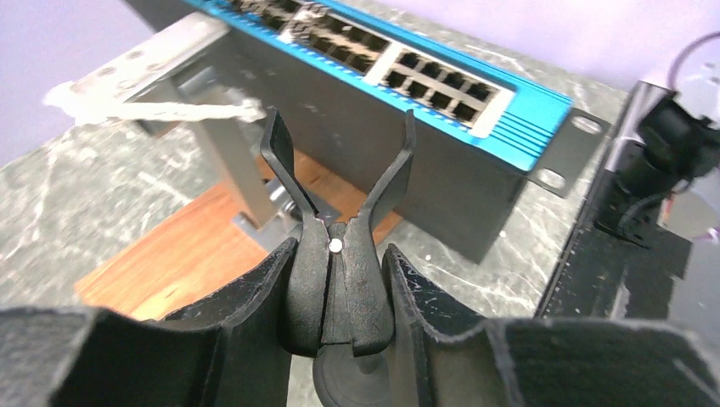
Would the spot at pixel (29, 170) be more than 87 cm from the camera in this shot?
No.
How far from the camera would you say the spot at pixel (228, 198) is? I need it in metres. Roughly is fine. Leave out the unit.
0.48
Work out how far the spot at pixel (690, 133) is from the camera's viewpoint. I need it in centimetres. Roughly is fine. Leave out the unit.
40
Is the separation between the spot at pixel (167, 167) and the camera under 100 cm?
Yes.
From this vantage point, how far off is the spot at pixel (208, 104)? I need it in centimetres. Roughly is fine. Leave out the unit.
26
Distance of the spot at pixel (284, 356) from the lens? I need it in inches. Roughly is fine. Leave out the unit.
4
